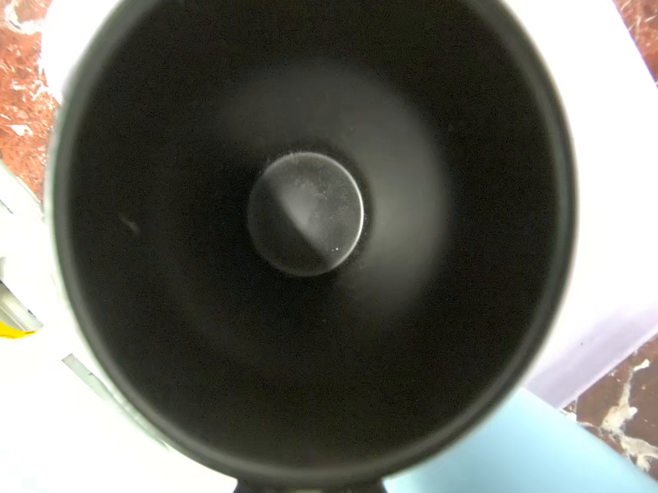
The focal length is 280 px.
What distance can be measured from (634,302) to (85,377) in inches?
12.53

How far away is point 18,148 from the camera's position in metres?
0.13

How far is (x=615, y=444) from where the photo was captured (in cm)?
19.7

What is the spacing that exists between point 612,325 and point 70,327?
0.30 meters

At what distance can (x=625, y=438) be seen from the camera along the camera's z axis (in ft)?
0.65

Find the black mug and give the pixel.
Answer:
(305, 214)

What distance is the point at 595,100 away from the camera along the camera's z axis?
16.1cm

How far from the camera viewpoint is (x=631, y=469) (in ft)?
0.29

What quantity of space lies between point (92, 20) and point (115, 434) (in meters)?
0.20

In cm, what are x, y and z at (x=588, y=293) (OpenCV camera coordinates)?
(15.0, 2.5, 17.6)

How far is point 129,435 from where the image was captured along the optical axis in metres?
0.15

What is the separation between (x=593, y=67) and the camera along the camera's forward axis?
0.16 meters

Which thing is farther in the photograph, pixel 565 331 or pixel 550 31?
pixel 565 331

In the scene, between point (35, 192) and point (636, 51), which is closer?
point (35, 192)

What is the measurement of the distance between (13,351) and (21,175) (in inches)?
3.23

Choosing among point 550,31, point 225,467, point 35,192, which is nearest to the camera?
point 225,467

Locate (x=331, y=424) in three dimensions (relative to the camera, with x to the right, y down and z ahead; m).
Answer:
(0.000, 0.037, 0.063)

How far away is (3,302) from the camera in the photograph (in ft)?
0.44
